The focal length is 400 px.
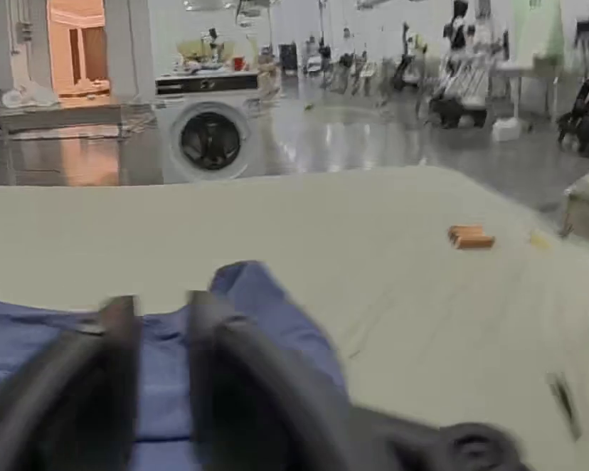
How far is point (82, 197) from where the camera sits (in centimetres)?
103.5

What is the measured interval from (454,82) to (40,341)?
205.78 inches

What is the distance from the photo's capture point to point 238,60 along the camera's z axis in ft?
7.197

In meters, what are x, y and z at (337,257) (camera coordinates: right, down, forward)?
(0.082, 0.043, 0.778)

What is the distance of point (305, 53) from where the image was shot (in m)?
8.029

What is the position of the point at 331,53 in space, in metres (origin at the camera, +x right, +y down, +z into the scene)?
(0.943, -3.762, 8.070)

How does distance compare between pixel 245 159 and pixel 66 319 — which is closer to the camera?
pixel 66 319

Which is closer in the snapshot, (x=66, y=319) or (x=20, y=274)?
(x=66, y=319)

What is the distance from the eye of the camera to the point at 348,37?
313.60 inches

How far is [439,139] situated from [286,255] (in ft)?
13.164

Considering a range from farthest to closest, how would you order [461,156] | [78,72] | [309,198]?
[78,72] → [461,156] → [309,198]

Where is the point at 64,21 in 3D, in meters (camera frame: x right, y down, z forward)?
(-4.177, -3.898, 5.852)

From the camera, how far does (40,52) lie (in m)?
5.752

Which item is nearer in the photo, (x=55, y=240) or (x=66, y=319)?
(x=66, y=319)

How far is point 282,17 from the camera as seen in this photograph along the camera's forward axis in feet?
25.266

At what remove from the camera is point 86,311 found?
568mm

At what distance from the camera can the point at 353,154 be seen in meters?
3.934

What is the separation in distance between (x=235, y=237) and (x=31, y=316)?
445 mm

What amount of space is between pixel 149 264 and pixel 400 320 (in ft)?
1.477

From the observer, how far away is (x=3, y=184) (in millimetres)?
2903

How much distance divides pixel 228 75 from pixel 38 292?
1771 mm

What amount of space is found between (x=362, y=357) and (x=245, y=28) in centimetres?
840.4

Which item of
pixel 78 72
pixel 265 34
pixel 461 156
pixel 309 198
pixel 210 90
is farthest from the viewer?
pixel 265 34
